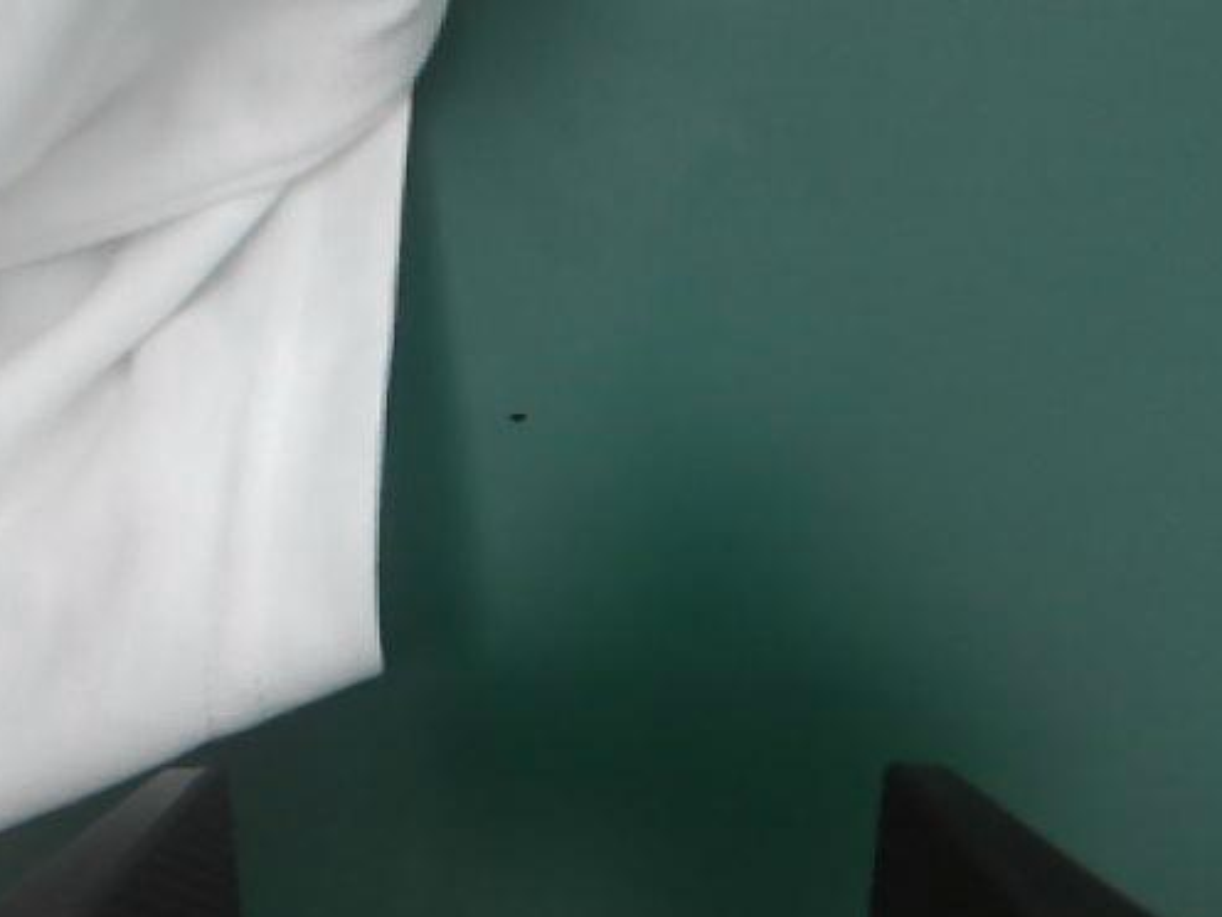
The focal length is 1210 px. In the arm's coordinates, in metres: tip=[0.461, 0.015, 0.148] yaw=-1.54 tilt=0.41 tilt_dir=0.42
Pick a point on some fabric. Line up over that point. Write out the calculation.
Fabric: at (72, 247)
Where the gripper would land: (605, 755)
Gap right in the picture ~ -0.082 m
Gap up in the picture ~ 0.076 m
Picture right, in the arm's axes = (cos(yaw), sin(yaw)) = (cos(-1.54), sin(-1.54)) = (0.031, -1.000)
Picture up, in the arm's axes = (-sin(yaw), cos(yaw)) = (1.000, 0.031)
Move = gap right * picture right + gap up * picture up = -0.082 * (0.031, -1.000) + 0.076 * (1.000, 0.031) = (0.073, 0.084) m
New position = tip + move = (0.461, 0.015) + (0.073, 0.084) = (0.534, 0.099) m
Distance to move = sqrt(0.073**2 + 0.084**2) = 0.111 m
Lined up already (within 0.02 m)? 0.111 >= 0.02, so no
